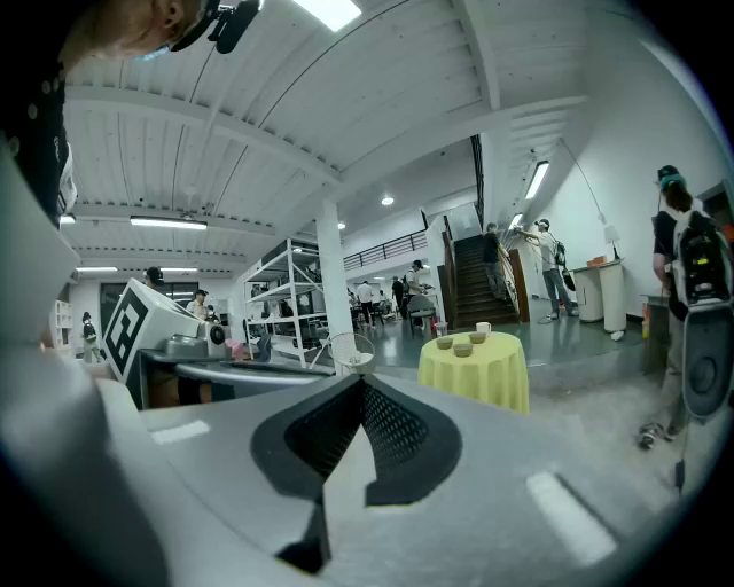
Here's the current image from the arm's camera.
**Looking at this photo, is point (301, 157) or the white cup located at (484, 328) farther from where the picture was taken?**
point (301, 157)

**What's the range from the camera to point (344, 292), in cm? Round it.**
239 centimeters

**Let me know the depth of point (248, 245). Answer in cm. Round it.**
378 centimeters

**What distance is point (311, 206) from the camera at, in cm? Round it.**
256 centimeters

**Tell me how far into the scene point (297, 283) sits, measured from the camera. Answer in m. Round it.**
2.10 meters

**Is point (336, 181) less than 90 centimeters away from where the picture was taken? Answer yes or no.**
no

